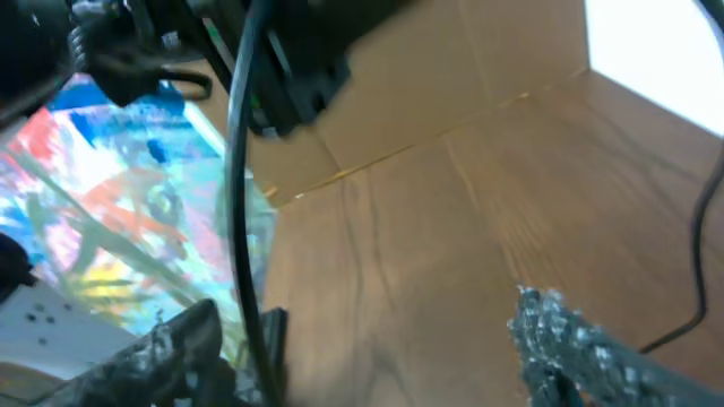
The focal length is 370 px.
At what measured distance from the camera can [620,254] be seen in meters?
0.475

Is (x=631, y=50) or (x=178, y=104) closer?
(x=631, y=50)

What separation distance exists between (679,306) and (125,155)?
3.573 ft

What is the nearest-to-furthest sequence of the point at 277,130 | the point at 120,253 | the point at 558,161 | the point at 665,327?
the point at 277,130 → the point at 665,327 → the point at 558,161 → the point at 120,253

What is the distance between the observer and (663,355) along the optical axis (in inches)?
14.93

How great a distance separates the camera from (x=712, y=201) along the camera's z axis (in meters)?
0.472

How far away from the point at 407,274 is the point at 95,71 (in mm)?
530

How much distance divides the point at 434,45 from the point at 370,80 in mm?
150

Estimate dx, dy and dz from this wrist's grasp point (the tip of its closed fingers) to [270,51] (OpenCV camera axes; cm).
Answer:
(-2.4, -7.6, 0.6)

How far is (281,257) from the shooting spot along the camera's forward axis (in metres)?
0.811

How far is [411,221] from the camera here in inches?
27.72

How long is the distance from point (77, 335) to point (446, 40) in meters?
0.764

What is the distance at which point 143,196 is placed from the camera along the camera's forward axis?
3.212 ft

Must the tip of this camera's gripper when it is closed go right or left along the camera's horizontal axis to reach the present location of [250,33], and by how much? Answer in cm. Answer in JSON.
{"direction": "left", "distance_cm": 2.8}

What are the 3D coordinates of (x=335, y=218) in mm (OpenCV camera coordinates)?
(-52, 38, 823)

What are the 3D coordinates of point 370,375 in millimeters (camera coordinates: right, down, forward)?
(17, 244, 513)

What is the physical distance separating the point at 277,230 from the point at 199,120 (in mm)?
312

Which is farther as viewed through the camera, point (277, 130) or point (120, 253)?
point (120, 253)

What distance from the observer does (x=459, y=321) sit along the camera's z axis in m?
0.510

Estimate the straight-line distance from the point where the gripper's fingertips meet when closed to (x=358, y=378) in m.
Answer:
0.476

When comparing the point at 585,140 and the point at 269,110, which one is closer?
the point at 269,110

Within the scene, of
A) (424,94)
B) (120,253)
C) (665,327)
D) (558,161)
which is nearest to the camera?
(665,327)

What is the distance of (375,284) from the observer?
0.631 meters

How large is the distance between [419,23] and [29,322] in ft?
2.452

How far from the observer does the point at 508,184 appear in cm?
65.7

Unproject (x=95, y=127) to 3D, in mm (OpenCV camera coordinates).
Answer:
(-621, -177, 859)

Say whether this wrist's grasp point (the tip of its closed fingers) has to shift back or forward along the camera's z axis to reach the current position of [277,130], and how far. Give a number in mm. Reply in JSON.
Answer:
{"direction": "forward", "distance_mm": 30}
